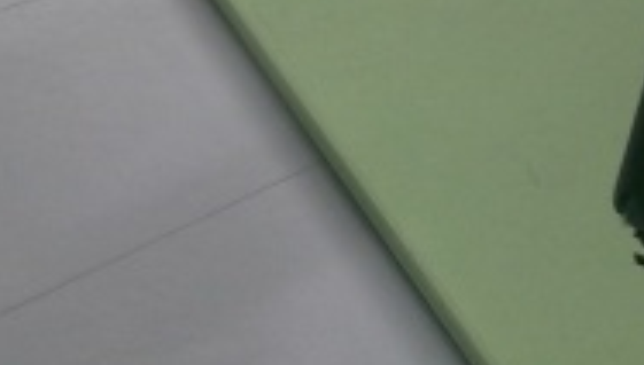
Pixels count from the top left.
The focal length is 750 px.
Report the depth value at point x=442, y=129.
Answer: 24.1 centimeters or so.
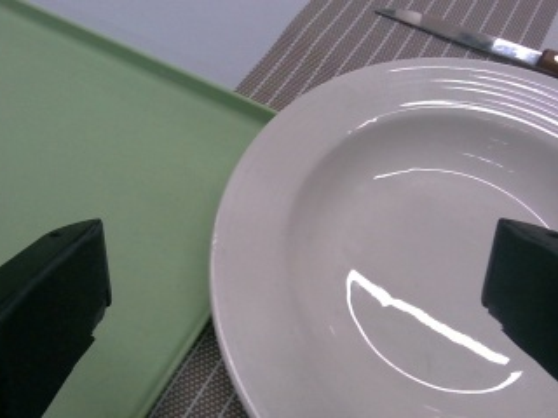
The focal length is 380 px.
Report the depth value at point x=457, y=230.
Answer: 18.9 centimeters or so.
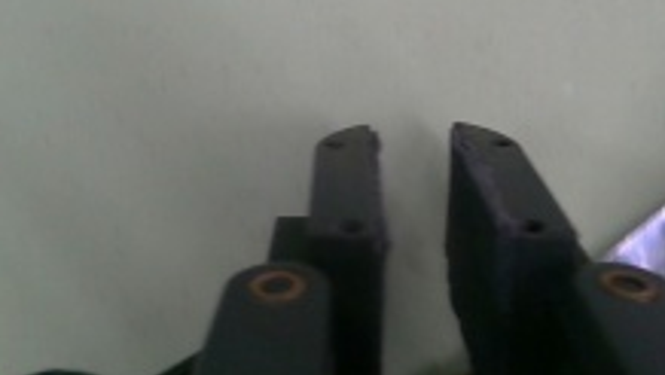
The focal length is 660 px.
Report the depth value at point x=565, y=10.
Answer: 11.7 centimeters or so.
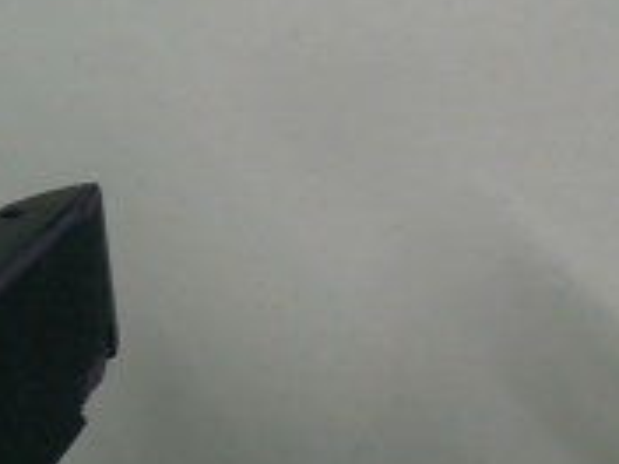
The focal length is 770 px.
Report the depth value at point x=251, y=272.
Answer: 17.2 centimeters or so.
